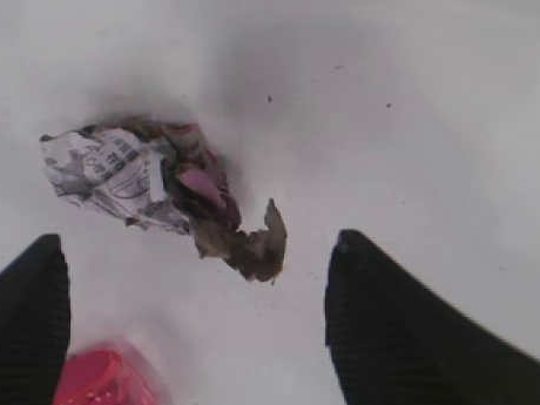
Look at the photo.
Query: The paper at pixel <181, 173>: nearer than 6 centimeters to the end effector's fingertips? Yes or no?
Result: yes
